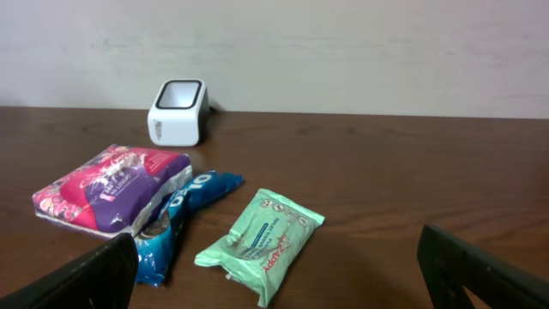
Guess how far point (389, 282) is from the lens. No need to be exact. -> Approximately 26 cm.
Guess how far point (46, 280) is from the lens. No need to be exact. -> Approximately 7 cm.
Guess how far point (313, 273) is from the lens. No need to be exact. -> Approximately 27 cm.
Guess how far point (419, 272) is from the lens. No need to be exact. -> Approximately 27 cm.
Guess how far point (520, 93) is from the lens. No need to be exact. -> Approximately 54 cm.
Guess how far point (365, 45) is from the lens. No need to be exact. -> Approximately 53 cm.
